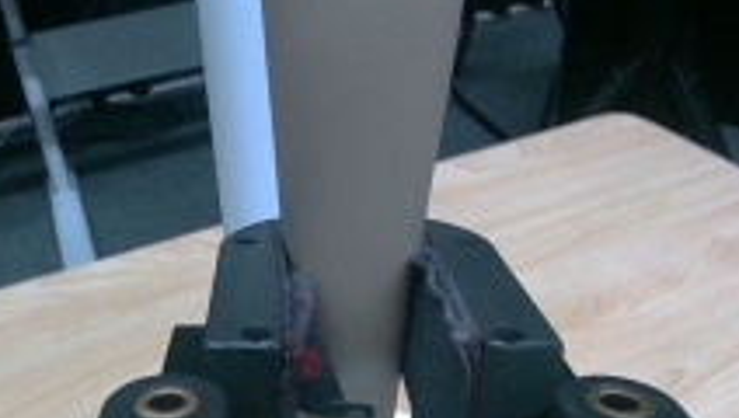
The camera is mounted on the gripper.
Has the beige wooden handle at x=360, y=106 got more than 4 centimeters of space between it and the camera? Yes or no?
Yes
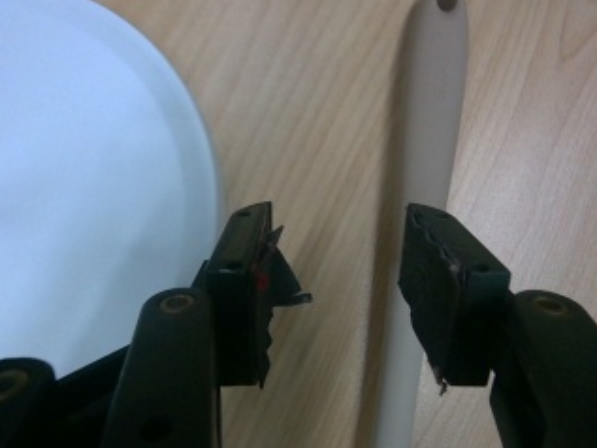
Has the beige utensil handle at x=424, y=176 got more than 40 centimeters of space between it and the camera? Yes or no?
No
